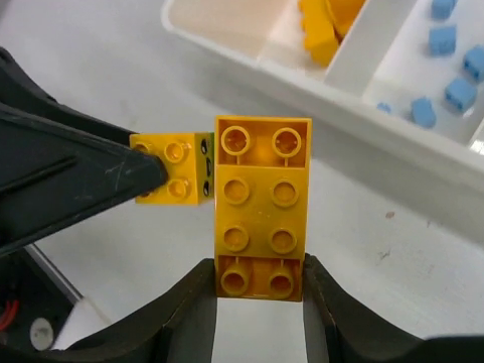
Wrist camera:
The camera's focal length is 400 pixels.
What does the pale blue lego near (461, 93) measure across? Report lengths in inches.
0.8 in
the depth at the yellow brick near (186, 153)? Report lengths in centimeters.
16.6 cm
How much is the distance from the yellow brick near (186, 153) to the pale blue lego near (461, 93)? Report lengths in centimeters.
17.2 cm
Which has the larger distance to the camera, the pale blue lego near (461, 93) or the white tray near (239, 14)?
the white tray
